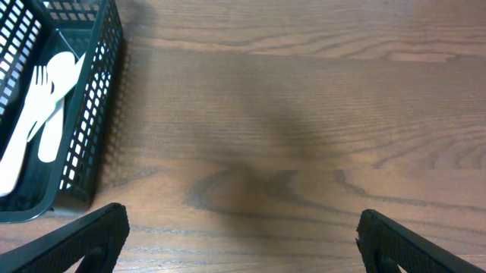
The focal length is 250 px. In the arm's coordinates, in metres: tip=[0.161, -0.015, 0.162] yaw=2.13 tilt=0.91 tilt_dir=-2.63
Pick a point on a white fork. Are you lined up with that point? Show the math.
White fork: pixel (41, 83)
Going straight down, the gripper lands at: (229, 249)
Error right in the image ≈ -0.241 m
Error up in the image ≈ 0.184 m
Image right, in the arm's axes = (cos(yaw), sin(yaw)) = (cos(2.13), sin(2.13)) = (-0.531, 0.848)
Image up, in the arm's axes = (-sin(yaw), cos(yaw)) = (-0.848, -0.531)
Move = error right * image right + error up * image up = -0.241 * (-0.531, 0.848) + 0.184 * (-0.848, -0.531) = (-0.028, -0.302) m
Goal = tip + move = (0.161, -0.015) + (-0.028, -0.302) = (0.133, -0.317) m
Length of the move = sqrt((-0.028)^2 + (-0.302)^2) = 0.303 m
Lined up (within 0.02 m)? 0.303 >= 0.02, so no
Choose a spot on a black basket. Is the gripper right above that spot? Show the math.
Black basket: pixel (48, 26)
Going straight down, the gripper lands at: (229, 249)
Error right in the image ≈ -0.263 m
Error up in the image ≈ 0.279 m
Image right, in the arm's axes = (cos(yaw), sin(yaw)) = (cos(2.13), sin(2.13)) = (-0.531, 0.848)
Image up, in the arm's axes = (-sin(yaw), cos(yaw)) = (-0.848, -0.531)
Move = error right * image right + error up * image up = -0.263 * (-0.531, 0.848) + 0.279 * (-0.848, -0.531) = (-0.097, -0.371) m
Goal = tip + move = (0.161, -0.015) + (-0.097, -0.371) = (0.064, -0.386) m
Length of the move = sqrt((-0.097)^2 + (-0.371)^2) = 0.383 m
Lined up (within 0.02 m)? 0.383 >= 0.02, so no
